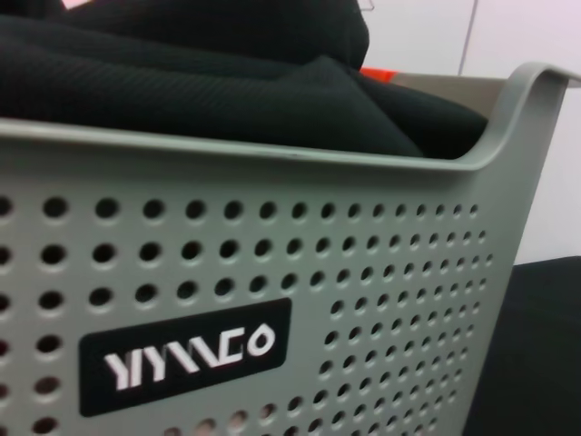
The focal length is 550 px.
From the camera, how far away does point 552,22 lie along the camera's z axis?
0.574 metres

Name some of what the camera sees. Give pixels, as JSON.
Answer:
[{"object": "storage box", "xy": [364, 301]}]

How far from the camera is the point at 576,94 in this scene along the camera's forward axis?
63.7 centimetres

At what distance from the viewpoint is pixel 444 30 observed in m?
0.566
